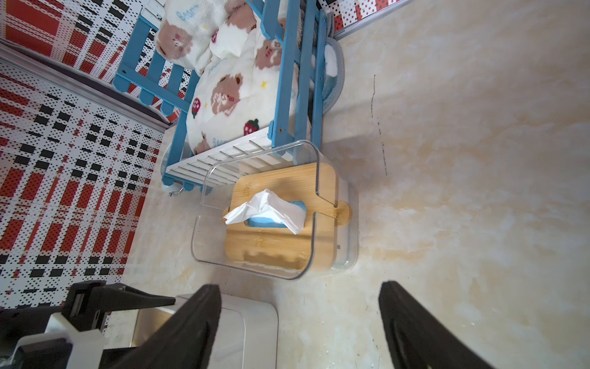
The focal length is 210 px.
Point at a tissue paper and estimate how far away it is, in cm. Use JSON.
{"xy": [267, 205], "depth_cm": 21.7}
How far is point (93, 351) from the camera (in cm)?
17.2
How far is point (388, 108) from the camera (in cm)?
27.6
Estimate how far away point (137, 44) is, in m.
0.39
